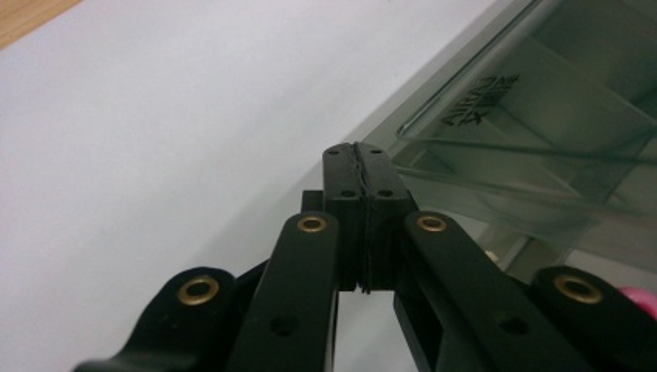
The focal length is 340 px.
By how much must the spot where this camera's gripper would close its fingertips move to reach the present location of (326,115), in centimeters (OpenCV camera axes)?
(-1.1, -3.9, 6.5)

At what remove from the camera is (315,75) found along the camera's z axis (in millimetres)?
186

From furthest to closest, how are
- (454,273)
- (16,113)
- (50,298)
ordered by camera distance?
(16,113) > (50,298) > (454,273)

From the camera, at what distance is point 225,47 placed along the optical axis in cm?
19.0

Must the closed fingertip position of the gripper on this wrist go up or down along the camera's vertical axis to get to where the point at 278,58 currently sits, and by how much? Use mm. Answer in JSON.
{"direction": "up", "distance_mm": 74}

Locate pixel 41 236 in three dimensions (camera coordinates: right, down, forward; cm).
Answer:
(-13.0, 2.3, 15.1)

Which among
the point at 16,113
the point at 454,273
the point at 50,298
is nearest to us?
the point at 454,273

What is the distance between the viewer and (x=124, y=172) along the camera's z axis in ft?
0.534

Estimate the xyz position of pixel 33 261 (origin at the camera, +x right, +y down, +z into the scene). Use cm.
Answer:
(-13.0, 3.3, 14.7)

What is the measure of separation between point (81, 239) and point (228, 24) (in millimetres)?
138

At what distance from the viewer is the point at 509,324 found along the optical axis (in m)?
0.052

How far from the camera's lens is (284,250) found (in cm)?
6.9

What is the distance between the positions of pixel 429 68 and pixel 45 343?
22.2 centimetres

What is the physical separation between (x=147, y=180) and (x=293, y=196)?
71 millimetres

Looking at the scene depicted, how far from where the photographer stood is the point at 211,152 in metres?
0.168

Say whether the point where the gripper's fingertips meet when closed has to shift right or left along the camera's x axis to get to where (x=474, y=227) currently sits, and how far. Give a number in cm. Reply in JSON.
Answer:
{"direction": "right", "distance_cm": 6.2}

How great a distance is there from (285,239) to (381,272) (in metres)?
0.029

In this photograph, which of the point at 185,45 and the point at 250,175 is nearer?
the point at 250,175

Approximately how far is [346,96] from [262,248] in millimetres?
91

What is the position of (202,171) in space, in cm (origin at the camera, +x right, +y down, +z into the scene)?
(-6.2, -0.7, 16.4)

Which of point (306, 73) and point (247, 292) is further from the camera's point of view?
point (306, 73)

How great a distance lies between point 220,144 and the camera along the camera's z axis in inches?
6.66

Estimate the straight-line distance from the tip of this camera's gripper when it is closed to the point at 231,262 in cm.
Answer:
7.2

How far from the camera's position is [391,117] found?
17.8cm

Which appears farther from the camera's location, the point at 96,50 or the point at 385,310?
the point at 96,50

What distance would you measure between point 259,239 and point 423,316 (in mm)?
95

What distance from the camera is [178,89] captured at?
0.180 metres
